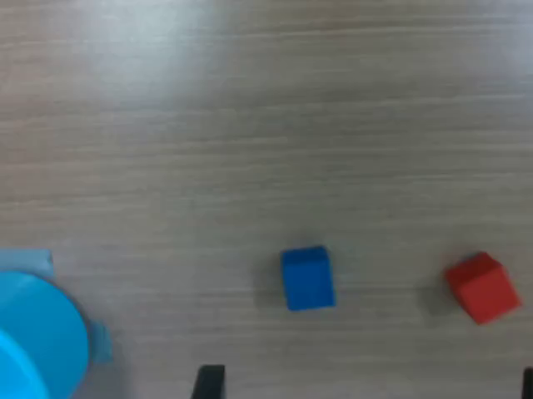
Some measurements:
Input: Moving the light blue cup away from the photo's centre by pushing: which side is the pusher on, right or left?
Output: right
Input: If the image were wrongly displayed as its mirror image, which way would one look from the light blue cup to find the blue cube at pixel (306,270), left or right?
Output: left
Input: In the camera's view, should the gripper head left or right to get from the red cube at pixel (480,284) to the blue cube at pixel (306,270)?
Output: left
